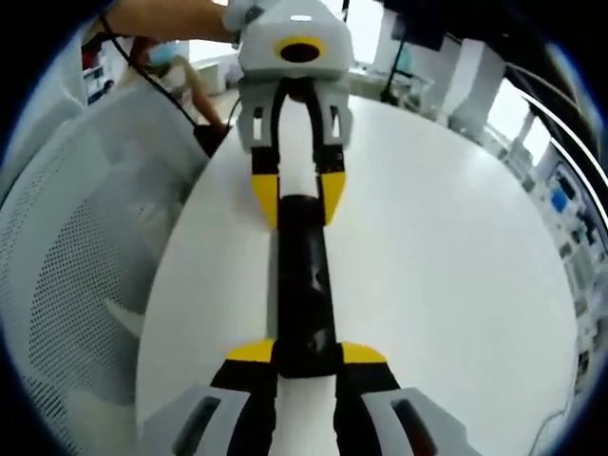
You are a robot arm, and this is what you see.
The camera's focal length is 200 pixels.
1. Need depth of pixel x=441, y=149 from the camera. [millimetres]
393 millimetres
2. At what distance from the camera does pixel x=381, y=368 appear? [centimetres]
7.3 centimetres
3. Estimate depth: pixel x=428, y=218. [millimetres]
231 millimetres
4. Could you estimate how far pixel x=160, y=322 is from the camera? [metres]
0.124 metres
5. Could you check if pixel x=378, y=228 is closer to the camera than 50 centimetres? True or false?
True
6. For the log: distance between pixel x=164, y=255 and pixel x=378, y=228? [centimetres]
22.0 centimetres
